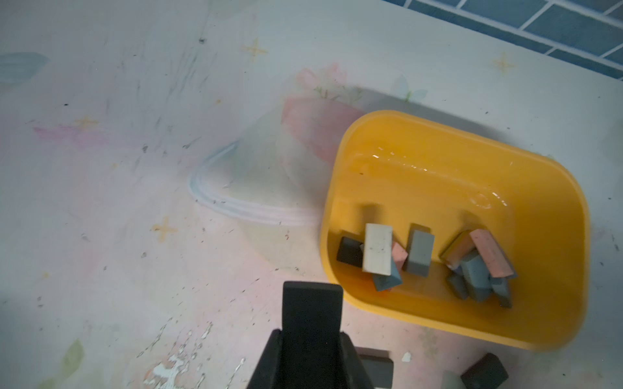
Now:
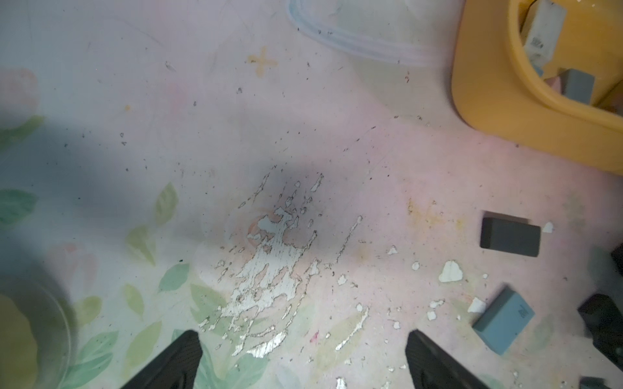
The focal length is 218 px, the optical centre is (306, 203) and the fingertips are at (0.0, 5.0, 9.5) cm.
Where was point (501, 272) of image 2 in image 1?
out of view
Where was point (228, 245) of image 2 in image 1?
out of view
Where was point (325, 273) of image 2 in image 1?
out of view
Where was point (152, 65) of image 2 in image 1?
[70, 238]
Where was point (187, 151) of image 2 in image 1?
[95, 310]
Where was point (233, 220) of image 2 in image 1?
[132, 368]
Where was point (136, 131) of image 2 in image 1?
[52, 294]
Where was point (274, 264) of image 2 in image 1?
out of view
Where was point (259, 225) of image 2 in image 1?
[154, 372]
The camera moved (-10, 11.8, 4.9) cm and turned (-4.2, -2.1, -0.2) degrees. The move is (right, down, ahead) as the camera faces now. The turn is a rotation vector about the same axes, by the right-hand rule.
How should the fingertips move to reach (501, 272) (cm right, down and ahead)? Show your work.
In image 1: out of view, so can't triangulate
Depth ≈ 18.8 cm
Right of the camera ≈ 16.9 cm
Down from the camera ≈ 5.6 cm
Offset = (right, down, depth) − fingertips = (16.9, 5.6, 18.8) − (0.0, 5.0, 9.5) = (16.9, 0.6, 9.3) cm
Would the fingertips close on that exact spot? no
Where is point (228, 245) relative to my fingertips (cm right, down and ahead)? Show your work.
In image 1: out of view, so can't triangulate
Depth ≈ 17.2 cm
Right of the camera ≈ -6.1 cm
Down from the camera ≈ 3.1 cm
Offset = (right, down, depth) − fingertips = (-6.1, 3.1, 17.2) − (0.0, 5.0, 9.5) = (-6.1, -1.9, 7.7) cm
Would the fingertips close on that exact spot? no
